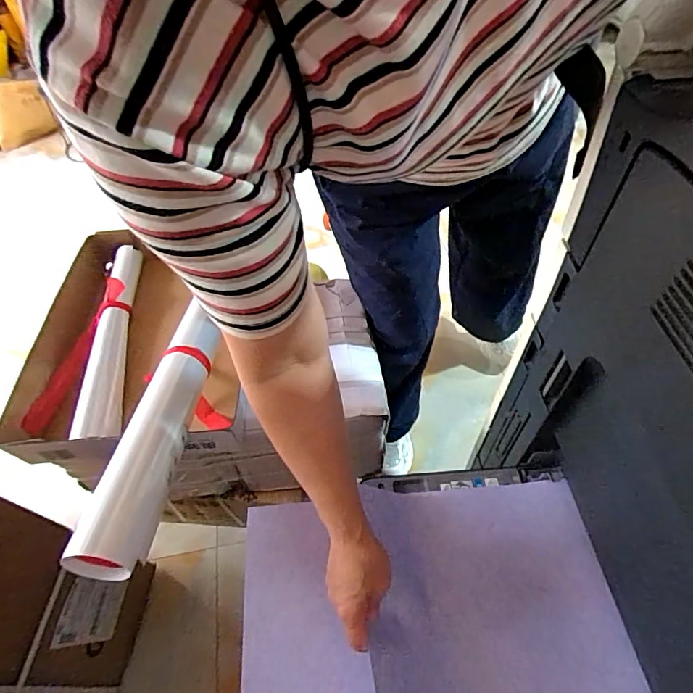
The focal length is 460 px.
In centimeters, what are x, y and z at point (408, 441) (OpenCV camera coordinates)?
(15.4, 23.5, 113.5)

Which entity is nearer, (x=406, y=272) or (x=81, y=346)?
(x=406, y=272)

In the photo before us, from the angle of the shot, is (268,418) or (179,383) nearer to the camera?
(268,418)

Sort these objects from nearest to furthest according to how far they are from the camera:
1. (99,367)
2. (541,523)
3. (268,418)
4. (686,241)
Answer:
(686,241) < (268,418) < (541,523) < (99,367)

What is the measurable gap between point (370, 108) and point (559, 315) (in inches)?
14.74

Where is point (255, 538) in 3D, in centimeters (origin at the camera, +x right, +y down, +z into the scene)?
(-11.9, 25.1, 59.9)

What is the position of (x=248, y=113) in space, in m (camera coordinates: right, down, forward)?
(-0.043, -0.102, 0.199)

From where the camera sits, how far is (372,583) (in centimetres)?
45.2

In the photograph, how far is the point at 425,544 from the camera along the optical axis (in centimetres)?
59.7

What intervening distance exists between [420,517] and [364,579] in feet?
0.62

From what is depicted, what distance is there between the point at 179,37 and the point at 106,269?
86.6cm

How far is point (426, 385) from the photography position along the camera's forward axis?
3.938 feet

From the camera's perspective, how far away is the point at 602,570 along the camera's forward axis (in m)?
0.56

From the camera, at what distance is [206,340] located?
0.68 meters

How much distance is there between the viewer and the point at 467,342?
4.585ft

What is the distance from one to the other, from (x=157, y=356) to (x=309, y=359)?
55.0 cm

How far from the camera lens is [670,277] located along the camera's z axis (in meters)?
0.33

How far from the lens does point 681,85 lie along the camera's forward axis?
32.1 cm

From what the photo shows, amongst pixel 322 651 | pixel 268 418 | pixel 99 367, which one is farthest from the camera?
pixel 99 367

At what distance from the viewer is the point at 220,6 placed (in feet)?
0.56

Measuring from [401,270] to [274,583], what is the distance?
449mm

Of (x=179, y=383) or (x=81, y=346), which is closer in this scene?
(x=179, y=383)
